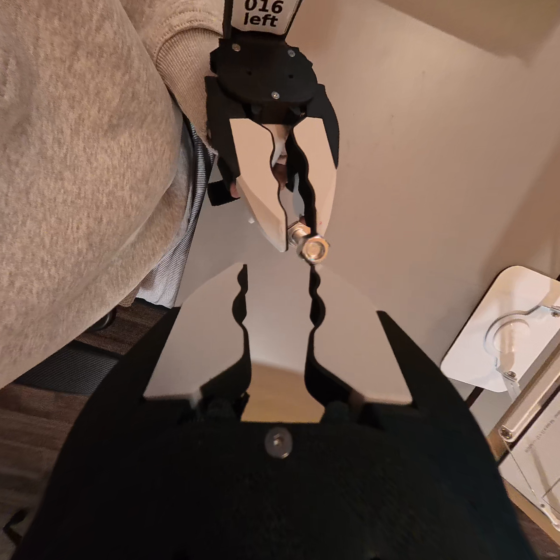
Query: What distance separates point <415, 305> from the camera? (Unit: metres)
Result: 0.40
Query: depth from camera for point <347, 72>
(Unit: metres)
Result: 0.29
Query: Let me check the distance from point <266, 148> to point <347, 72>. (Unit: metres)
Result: 0.24
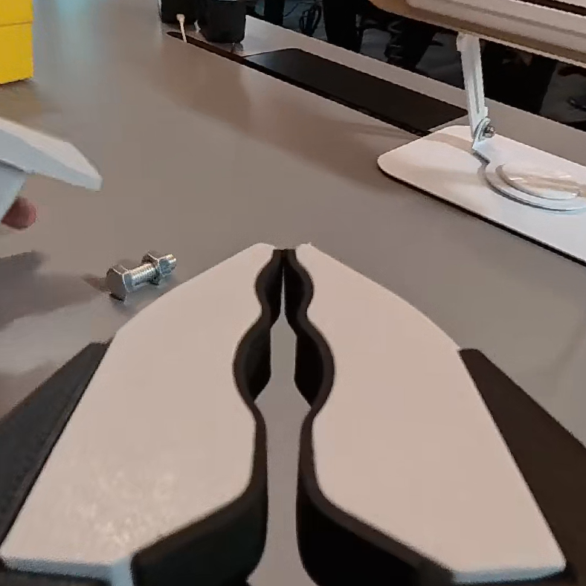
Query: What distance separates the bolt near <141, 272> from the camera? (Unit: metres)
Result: 0.32
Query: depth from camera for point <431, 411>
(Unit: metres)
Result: 0.09
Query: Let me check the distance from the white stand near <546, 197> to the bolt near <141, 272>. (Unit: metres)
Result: 0.32
